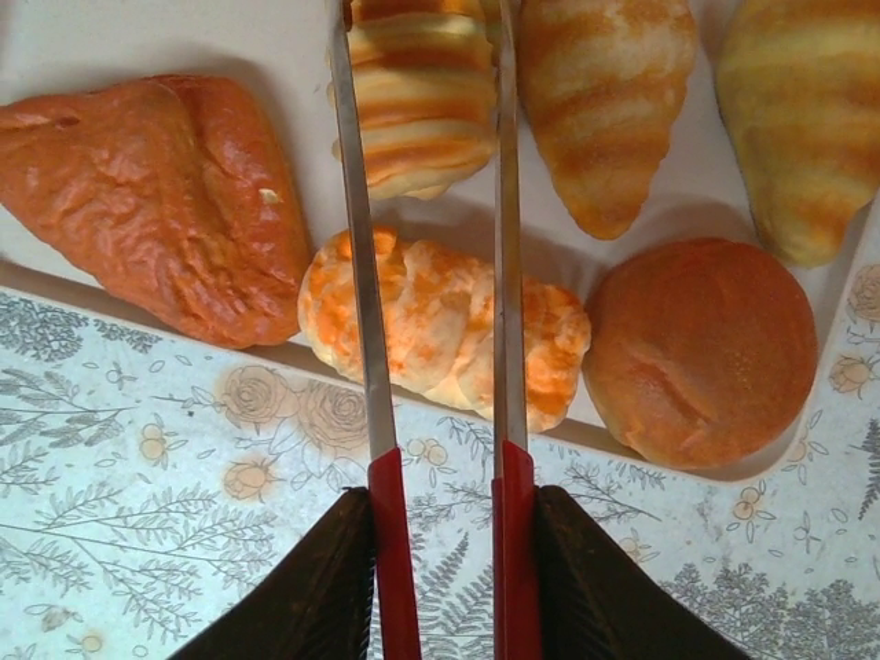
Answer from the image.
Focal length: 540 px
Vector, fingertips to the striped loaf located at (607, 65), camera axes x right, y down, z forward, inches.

2.2, -5.0, 3.7

